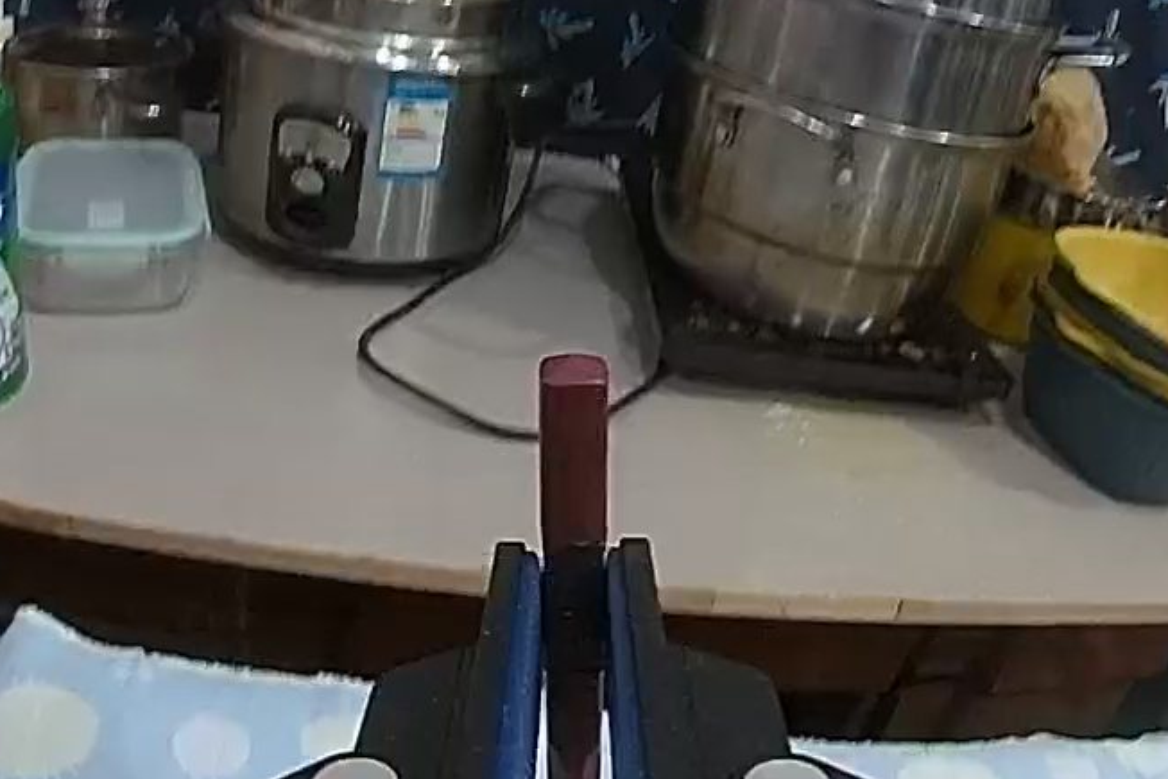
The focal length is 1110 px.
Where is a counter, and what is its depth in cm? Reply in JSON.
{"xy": [282, 410], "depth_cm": 66.7}
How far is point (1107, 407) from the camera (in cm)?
71.6
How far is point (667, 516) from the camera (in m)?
0.640
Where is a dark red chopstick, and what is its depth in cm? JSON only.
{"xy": [572, 486], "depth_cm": 11.6}
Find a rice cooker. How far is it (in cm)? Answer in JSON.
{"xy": [373, 104], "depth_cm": 76.5}
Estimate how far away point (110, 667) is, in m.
0.471
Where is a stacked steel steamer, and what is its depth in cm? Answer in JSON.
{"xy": [853, 104], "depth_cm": 70.2}
